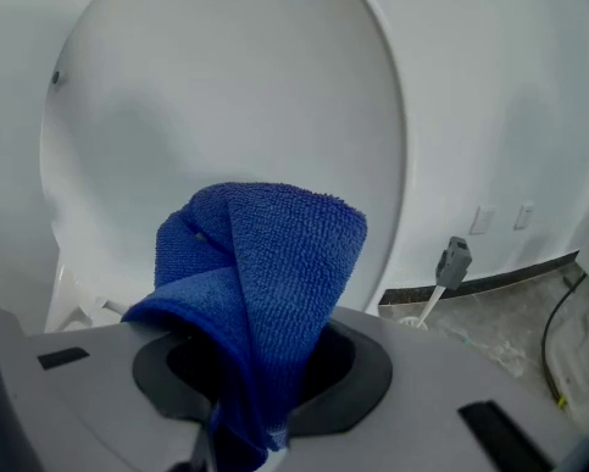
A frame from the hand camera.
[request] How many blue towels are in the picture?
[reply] There is one blue towel.
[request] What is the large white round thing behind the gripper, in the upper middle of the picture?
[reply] A raised toilet lid
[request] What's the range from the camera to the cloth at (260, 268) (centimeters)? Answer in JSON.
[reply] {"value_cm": 8}
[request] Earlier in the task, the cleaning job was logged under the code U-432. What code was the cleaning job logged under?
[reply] The cleaning job was logged under the code U-432.
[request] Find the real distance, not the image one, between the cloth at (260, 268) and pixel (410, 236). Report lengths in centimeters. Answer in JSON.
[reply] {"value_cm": 56}
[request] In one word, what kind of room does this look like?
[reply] Bathroom
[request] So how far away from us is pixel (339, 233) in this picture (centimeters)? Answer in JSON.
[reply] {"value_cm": 8}
